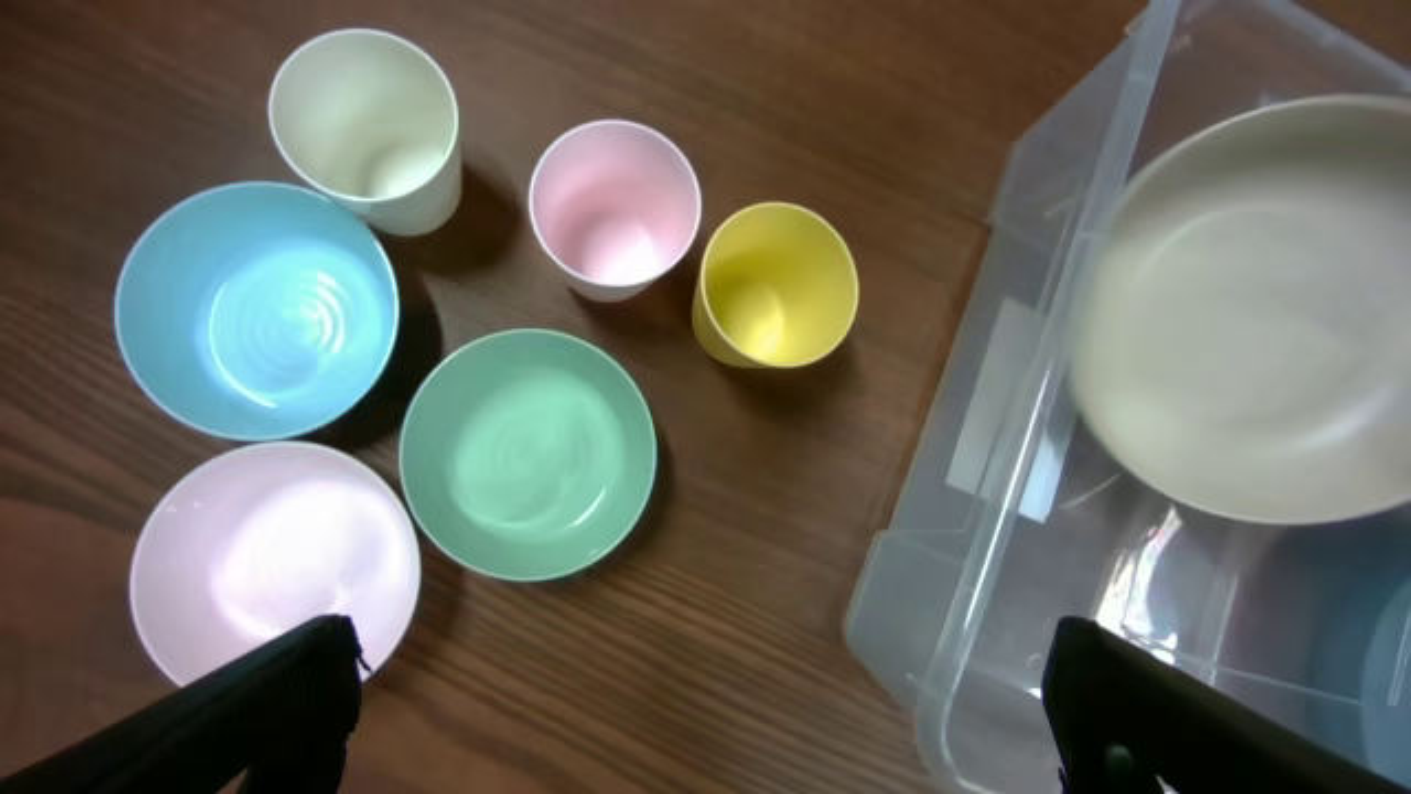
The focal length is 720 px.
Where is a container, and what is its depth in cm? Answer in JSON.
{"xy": [1030, 539], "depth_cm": 43.0}
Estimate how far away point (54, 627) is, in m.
0.336
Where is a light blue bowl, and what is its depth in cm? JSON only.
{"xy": [256, 285], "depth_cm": 36.2}
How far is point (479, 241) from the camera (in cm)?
38.7
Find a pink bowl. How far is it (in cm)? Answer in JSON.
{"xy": [276, 543], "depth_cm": 35.4}
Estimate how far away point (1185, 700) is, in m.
0.069
